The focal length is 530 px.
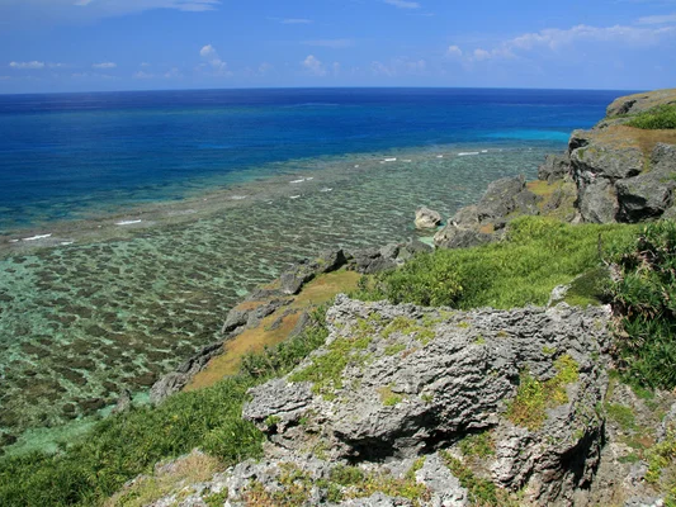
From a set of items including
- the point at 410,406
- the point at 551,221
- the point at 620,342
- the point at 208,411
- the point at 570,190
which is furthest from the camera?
the point at 570,190

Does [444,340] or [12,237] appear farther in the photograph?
[12,237]

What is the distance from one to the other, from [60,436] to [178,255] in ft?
86.6

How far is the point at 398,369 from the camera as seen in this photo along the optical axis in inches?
563

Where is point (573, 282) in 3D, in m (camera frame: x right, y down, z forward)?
(9.24, 1.12, 20.80)

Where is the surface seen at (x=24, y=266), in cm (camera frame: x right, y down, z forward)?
(-2857, 122, 4860)

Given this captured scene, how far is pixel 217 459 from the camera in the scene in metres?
16.9

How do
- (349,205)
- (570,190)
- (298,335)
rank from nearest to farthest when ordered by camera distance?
(298,335) < (570,190) < (349,205)

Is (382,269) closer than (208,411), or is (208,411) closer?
(208,411)

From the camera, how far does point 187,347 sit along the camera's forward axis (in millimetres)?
35222

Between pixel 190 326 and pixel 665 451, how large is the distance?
3091cm

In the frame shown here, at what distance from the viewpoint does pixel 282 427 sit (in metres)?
14.8

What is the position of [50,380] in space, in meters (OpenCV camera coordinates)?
(-16.73, 7.41, 30.96)

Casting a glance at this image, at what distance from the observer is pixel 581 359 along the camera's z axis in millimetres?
15202

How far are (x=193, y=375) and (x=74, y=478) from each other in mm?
12071

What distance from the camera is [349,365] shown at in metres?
15.2

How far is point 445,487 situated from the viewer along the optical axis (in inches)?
499

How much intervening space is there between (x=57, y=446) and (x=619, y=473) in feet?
79.1

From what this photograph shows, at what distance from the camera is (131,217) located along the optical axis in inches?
2575

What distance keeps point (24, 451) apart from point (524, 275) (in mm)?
26046

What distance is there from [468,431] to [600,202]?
112ft

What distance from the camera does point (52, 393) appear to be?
29.8 m

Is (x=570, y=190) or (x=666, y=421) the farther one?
(x=570, y=190)
